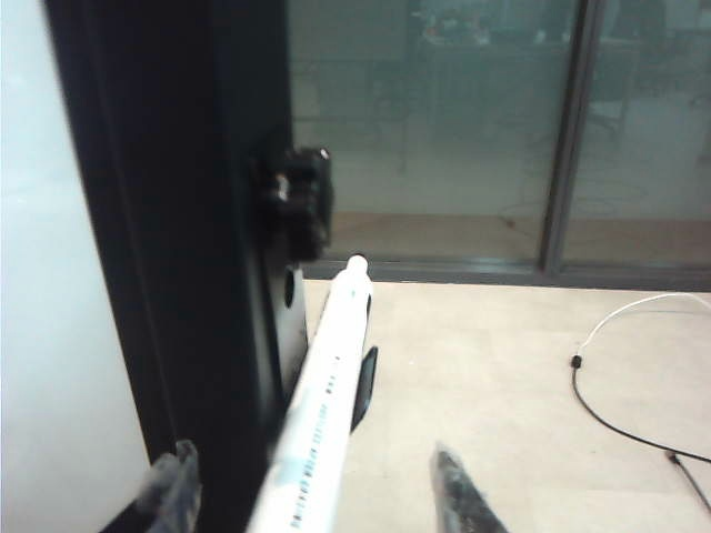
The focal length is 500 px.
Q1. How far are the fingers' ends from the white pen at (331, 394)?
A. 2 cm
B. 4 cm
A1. A.

